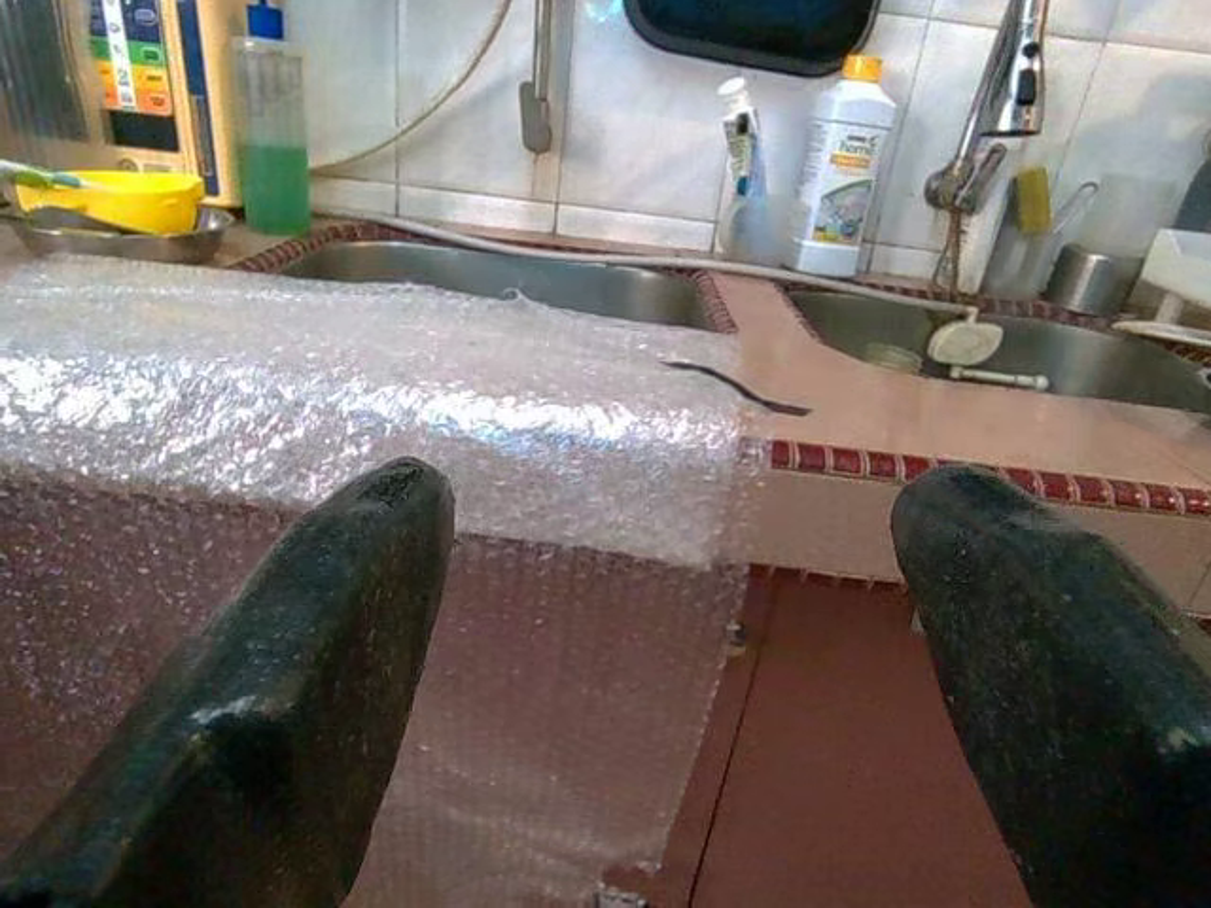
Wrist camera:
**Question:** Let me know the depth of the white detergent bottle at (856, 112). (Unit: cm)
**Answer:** ~79.5 centimeters

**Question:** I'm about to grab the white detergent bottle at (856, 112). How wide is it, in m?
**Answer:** ~0.078 meters

